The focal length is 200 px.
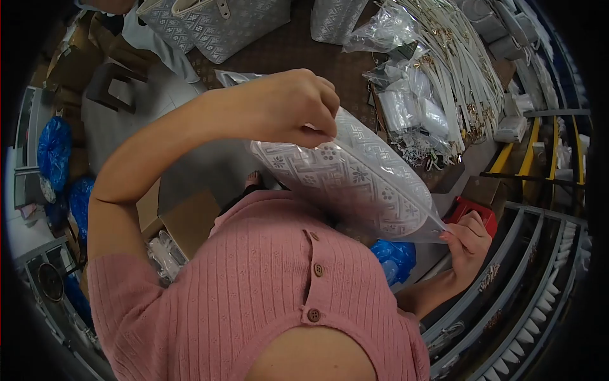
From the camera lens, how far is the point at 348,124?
230mm

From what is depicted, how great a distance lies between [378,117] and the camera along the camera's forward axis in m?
0.548

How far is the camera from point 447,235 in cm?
20.7

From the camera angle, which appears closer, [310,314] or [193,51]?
[310,314]

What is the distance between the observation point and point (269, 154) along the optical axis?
9.38 inches

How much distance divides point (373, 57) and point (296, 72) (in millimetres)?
585

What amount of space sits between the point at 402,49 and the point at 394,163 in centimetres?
51.0

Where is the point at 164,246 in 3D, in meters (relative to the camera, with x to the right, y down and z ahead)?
(-0.824, 0.328, 0.897)

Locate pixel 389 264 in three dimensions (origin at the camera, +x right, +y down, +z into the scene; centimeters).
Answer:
(63.0, 54.1, 126.7)

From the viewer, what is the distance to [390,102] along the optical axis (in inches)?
20.66

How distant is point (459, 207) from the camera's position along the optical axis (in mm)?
1376

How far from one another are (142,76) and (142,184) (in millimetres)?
1739

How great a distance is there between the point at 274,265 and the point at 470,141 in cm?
92.5

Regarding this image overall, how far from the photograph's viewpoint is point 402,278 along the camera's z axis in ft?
4.197

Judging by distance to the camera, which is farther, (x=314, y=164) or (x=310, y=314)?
(x=314, y=164)

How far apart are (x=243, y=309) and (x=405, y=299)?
32.5 cm

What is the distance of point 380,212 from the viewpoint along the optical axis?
9.67 inches

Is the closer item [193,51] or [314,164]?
[314,164]

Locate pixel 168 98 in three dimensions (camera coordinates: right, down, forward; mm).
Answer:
(-1017, -698, 1081)

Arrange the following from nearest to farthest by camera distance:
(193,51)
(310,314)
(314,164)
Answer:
(310,314) → (314,164) → (193,51)

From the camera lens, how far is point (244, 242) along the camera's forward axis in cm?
16.8

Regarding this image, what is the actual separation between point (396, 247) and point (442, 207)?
817 mm

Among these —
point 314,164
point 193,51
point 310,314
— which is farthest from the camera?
point 193,51
